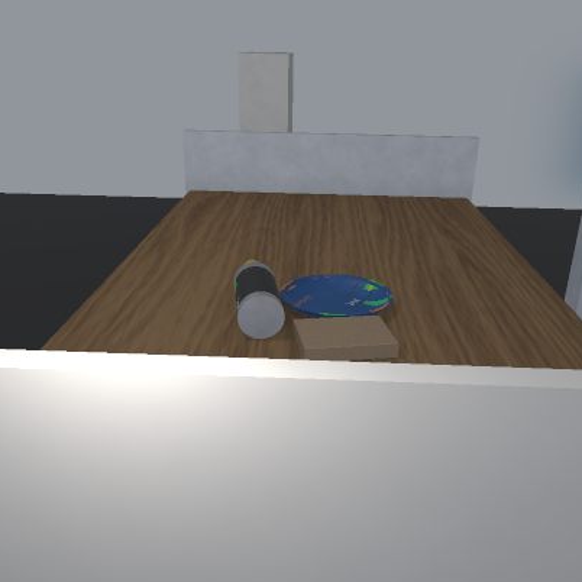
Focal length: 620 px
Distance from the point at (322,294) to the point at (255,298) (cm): 19.5 cm
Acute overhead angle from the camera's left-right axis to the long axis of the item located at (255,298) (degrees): 83 degrees
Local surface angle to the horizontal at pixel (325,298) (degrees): 0 degrees
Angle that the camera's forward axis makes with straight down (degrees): 69 degrees
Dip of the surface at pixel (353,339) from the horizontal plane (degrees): 2 degrees
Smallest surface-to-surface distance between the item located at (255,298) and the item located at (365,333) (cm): 1.5 cm
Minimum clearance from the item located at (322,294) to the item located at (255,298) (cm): 0.7 cm
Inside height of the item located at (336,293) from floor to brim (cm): 1.8 cm
